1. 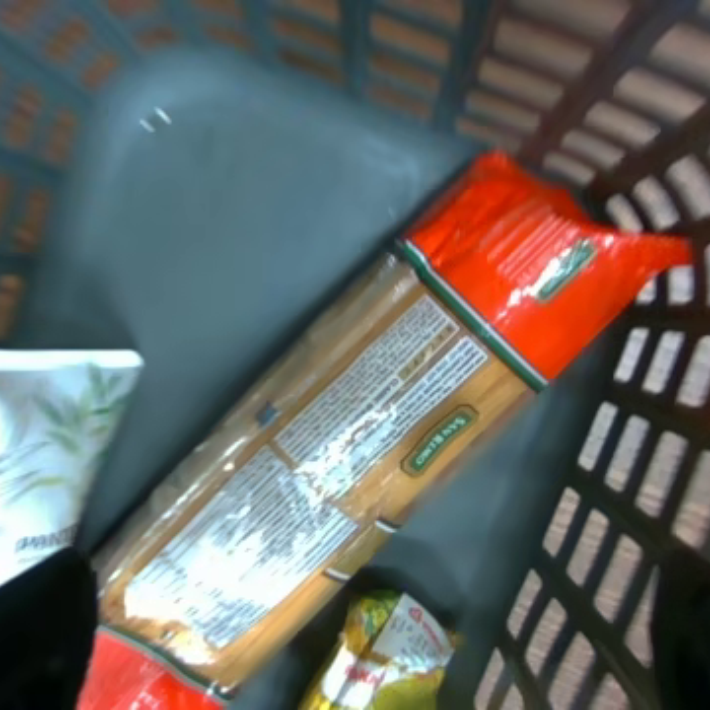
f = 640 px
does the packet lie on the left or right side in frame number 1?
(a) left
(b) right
b
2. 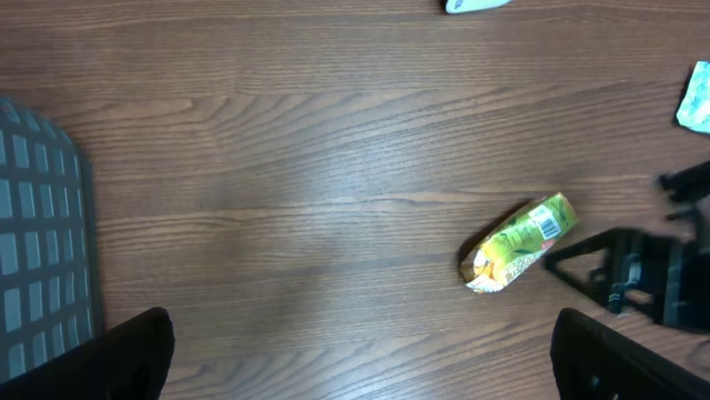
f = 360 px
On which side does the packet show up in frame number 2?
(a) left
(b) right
b
